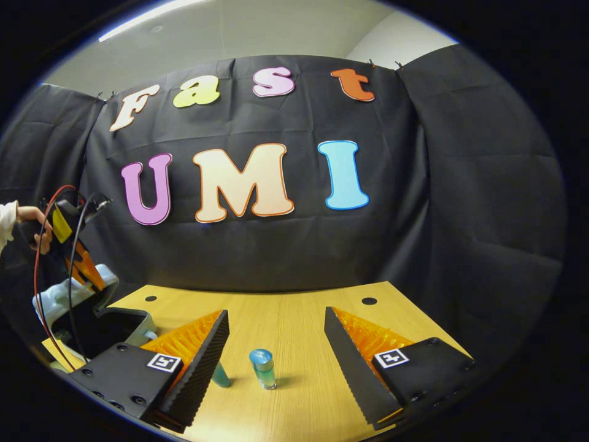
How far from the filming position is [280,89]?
0.74 m

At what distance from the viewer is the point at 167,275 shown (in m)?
0.69

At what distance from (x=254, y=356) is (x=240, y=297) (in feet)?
1.64

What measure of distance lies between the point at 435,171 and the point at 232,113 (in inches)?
37.37

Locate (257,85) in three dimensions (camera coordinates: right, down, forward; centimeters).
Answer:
(-15.6, -74.6, 72.9)

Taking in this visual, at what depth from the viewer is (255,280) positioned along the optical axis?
0.72 metres

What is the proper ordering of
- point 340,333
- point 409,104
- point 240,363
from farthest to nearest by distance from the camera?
point 409,104 → point 240,363 → point 340,333

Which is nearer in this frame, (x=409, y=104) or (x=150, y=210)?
(x=150, y=210)

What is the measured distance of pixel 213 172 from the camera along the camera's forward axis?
26.38 inches

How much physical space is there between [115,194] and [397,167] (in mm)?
1281

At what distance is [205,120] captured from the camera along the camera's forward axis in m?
0.68

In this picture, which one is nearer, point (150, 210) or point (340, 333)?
point (340, 333)

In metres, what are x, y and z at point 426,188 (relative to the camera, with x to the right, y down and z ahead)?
(0.613, -0.172, 0.756)

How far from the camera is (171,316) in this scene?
50.7 cm

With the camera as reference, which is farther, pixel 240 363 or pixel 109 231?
pixel 109 231

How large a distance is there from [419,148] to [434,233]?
45.6cm

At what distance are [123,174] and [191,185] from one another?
1.291ft

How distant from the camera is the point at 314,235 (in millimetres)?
707

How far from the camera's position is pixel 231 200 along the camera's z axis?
26.57 inches

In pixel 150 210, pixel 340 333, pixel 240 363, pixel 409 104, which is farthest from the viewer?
pixel 409 104

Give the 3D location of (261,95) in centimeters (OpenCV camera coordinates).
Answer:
(-13.6, -66.2, 73.1)

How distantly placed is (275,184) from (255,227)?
0.19 metres

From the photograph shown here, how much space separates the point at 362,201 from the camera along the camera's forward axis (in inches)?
28.15
